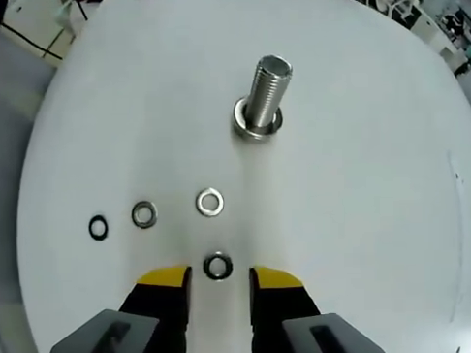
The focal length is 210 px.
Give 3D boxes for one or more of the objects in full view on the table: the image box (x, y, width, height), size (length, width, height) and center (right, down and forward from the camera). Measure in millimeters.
silver metal bolt: [234, 55, 59, 86]; [34, 28, 66]; [16, -45, 125] mm

